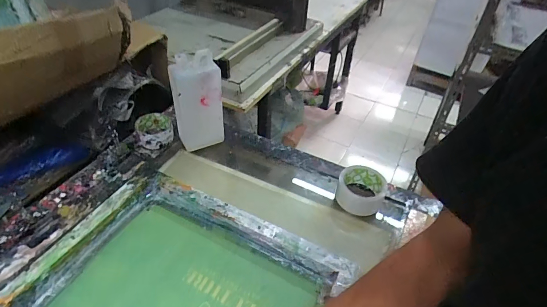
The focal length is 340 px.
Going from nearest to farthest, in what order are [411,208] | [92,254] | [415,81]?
[92,254], [411,208], [415,81]

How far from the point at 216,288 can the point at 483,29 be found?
1.234 metres

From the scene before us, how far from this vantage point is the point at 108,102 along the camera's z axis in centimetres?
89.8

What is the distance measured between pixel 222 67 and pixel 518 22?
1098 mm

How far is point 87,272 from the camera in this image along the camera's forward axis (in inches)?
21.30

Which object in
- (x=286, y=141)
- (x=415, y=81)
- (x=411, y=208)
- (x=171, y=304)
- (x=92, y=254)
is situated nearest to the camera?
(x=171, y=304)

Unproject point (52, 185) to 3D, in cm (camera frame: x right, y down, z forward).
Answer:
(-58.5, 8.5, 88.0)

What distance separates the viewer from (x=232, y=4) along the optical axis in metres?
1.252

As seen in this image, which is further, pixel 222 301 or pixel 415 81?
pixel 415 81

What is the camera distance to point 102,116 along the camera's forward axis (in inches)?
35.22

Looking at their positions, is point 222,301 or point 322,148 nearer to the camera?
point 222,301

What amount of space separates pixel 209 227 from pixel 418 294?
37.4cm

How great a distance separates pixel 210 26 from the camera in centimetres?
121.5

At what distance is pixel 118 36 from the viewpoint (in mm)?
692

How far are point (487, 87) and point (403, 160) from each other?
57.7cm

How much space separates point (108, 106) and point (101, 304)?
1.836ft

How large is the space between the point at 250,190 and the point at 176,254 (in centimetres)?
22.3

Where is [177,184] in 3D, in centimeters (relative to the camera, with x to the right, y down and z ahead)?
(-18.5, 6.0, 64.2)

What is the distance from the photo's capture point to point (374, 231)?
2.173 ft

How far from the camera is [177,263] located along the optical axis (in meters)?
0.555

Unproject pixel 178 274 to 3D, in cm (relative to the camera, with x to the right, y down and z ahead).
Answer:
(-15.7, 19.9, 54.6)

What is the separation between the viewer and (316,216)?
0.679m
